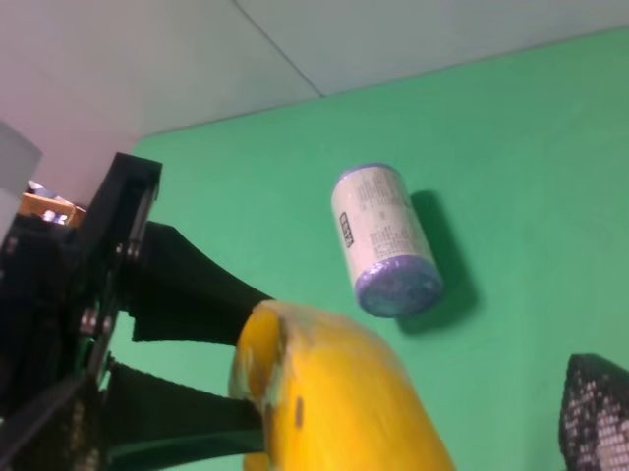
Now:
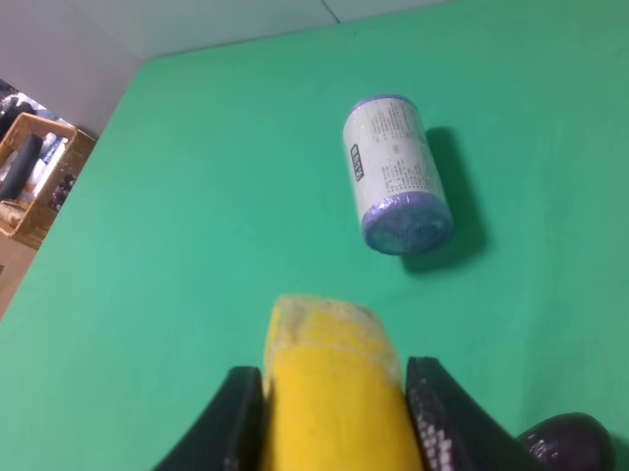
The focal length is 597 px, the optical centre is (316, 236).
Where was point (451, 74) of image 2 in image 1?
[431, 139]
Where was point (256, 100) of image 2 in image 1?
[247, 172]
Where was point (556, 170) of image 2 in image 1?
[537, 226]
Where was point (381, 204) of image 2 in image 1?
[372, 269]
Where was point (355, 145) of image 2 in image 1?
[343, 213]
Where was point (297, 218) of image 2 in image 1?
[292, 285]
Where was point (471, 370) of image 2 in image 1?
[472, 429]
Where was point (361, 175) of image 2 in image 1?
[351, 241]
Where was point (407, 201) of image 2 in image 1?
[396, 265]
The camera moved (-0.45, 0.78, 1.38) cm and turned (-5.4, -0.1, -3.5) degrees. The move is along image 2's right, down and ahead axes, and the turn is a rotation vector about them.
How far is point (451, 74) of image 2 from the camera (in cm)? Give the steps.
Same point in image 1: (431, 139)
Lens distortion: small
With the camera's turn undone = (431, 139) rotated by (5.4, 0.1, 3.5) degrees = (442, 88)
Parallax in y = 88 - 74 = 14 px
Pixels from centre = 88 - 236 = -148 px
Depth = (focal length × move down - pixels from centre × move ahead) / parallax = (597 × 0.78 - (-148) × 1.38) / 14 = (465.66 - (-204.24)) / 14 = 669.9 / 14 = 47.9 cm
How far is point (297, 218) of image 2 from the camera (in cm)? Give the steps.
Same point in image 1: (292, 285)
Lens distortion: small
With the camera's turn undone = (292, 285) rotated by (5.4, 0.1, 3.5) degrees = (292, 227)
Parallax in y = 227 - 218 = 9 px, too small to triangulate
Depth ≈ 50.9 cm
